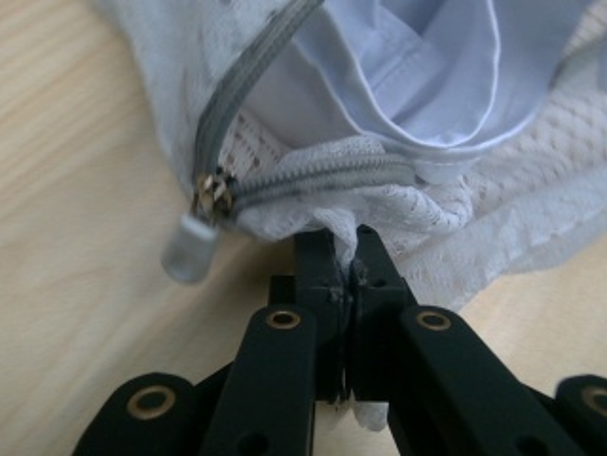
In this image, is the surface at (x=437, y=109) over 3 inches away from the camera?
yes
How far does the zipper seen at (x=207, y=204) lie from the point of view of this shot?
3.6 inches
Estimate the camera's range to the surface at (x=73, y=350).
4.0 inches
